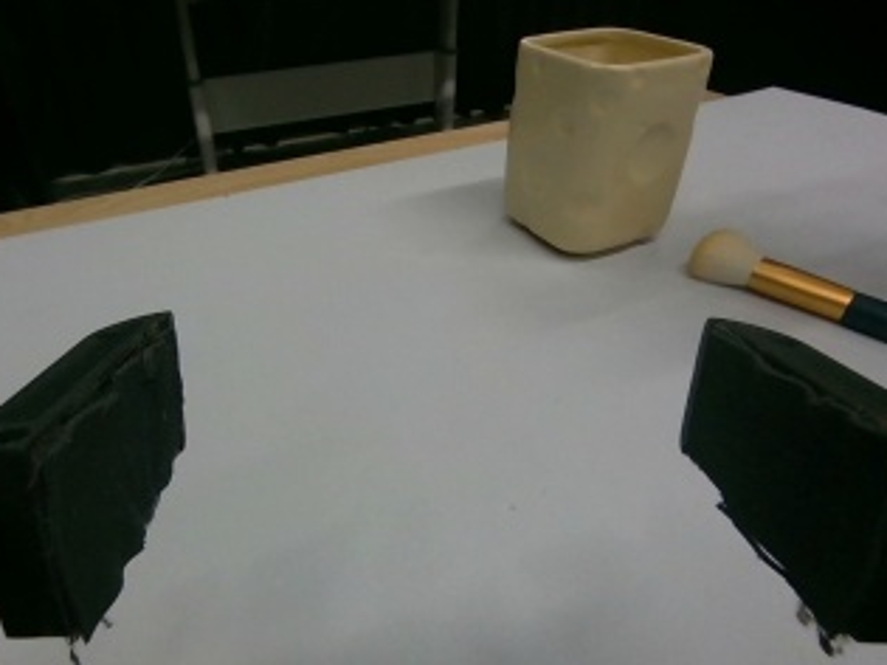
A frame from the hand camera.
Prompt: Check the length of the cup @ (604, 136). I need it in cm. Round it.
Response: About 14 cm.

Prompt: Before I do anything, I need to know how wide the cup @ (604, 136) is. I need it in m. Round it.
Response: About 0.10 m.

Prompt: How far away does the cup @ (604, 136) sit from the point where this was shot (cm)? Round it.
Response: About 32 cm.

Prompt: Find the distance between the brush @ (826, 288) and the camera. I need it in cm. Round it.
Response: About 31 cm.

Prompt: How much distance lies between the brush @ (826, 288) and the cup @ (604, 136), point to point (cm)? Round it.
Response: About 14 cm.

